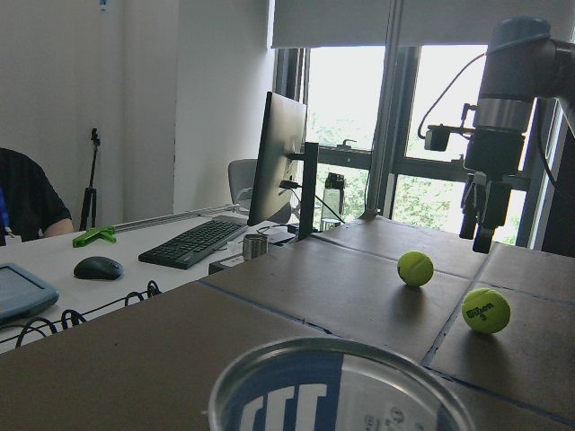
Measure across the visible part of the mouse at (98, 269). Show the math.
Actual size ≈ 5.6 cm
Opposite edges: (98, 256), (98, 279)
Size in pixels = 279 − 256 = 23 px
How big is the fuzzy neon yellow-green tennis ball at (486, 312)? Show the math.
Actual size ≈ 6.7 cm
Opposite edges: (486, 287), (486, 333)
Size in pixels = 333 − 287 = 46 px
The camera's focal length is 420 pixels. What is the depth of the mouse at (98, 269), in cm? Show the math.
Depth = focal length × actual size ÷ size in pixels = 420 × 5.6 ÷ 23 = 102.3 cm
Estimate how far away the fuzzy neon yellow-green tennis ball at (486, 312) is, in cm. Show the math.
Depth = focal length × actual size ÷ size in pixels = 420 × 6.7 ÷ 46 = 61.2 cm
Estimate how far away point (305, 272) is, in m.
0.826
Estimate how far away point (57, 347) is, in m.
0.502
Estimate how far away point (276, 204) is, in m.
1.177
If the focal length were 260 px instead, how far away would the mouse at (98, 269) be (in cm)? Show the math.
Depth = focal length × actual size ÷ size in pixels = 260 × 5.6 ÷ 23 = 63.3 cm
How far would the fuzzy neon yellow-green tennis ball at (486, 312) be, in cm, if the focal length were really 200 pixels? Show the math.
Depth = focal length × actual size ÷ size in pixels = 200 × 6.7 ÷ 46 = 29.1 cm
